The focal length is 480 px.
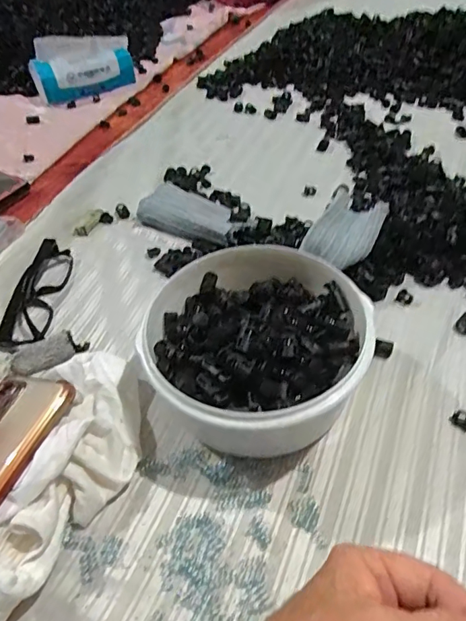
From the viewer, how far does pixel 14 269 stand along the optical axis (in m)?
0.489

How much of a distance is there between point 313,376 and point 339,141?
0.429 metres

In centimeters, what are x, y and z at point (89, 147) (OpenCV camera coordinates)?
(-21.6, -24.4, 71.8)

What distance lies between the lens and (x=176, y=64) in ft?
2.962

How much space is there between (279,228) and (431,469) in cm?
28.3

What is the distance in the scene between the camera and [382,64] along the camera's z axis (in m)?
0.760

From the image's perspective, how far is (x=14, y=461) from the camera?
0.313 metres

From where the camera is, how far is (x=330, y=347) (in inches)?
13.17

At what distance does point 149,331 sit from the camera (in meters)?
0.352

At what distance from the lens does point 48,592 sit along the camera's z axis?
29.7 centimetres

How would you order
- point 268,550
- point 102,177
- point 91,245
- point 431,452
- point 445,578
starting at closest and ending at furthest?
point 445,578 → point 268,550 → point 431,452 → point 91,245 → point 102,177

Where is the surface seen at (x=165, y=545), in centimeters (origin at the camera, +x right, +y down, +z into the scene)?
(-4.4, 15.3, 31.1)

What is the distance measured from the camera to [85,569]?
1.000 ft

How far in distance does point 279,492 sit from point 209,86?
2.269ft

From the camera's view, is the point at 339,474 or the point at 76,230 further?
the point at 76,230

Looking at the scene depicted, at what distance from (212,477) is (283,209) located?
12.61 inches

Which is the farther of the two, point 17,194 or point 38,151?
point 38,151

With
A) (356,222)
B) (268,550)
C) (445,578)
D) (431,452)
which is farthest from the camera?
(356,222)

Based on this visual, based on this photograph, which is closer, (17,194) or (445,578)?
(445,578)

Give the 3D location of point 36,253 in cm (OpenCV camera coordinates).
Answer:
(-20.6, -5.9, 50.0)

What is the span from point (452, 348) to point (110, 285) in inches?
12.72

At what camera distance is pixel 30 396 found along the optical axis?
35.0 cm

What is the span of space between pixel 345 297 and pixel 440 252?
149 millimetres
